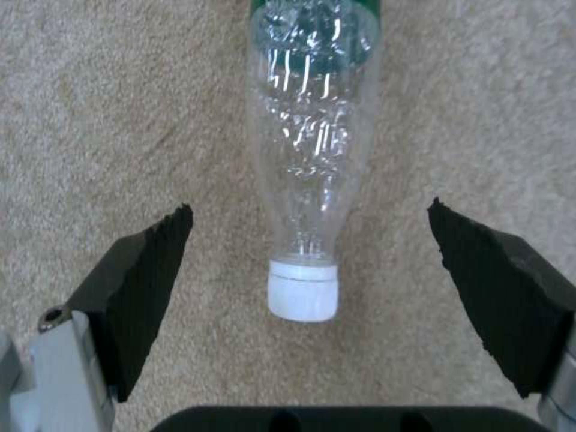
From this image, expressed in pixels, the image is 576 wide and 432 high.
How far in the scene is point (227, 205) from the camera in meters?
0.160

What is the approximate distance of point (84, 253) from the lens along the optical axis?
0.175 metres

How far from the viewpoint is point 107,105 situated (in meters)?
0.176

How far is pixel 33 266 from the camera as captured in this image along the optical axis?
0.181 m

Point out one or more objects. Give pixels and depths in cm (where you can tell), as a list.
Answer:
- clear plastic bottle [312, 149]
- floor [90, 120]: 17.8 cm

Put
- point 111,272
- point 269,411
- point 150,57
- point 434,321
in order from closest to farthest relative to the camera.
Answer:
point 269,411, point 111,272, point 434,321, point 150,57

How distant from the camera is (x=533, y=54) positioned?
137 millimetres

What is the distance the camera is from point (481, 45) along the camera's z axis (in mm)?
141

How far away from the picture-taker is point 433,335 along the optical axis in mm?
139

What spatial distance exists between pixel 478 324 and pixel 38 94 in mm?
252

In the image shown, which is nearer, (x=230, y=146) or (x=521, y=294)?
(x=521, y=294)

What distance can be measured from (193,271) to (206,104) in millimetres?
71

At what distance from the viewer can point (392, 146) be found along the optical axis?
0.146 m

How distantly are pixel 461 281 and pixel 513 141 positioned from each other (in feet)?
0.236

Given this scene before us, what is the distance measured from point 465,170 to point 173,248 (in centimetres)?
13.4

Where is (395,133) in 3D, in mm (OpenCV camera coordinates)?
(54, -31, 146)

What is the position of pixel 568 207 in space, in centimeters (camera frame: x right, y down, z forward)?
(12.8, -0.3, 13.2)

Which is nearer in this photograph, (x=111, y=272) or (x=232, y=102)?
(x=111, y=272)
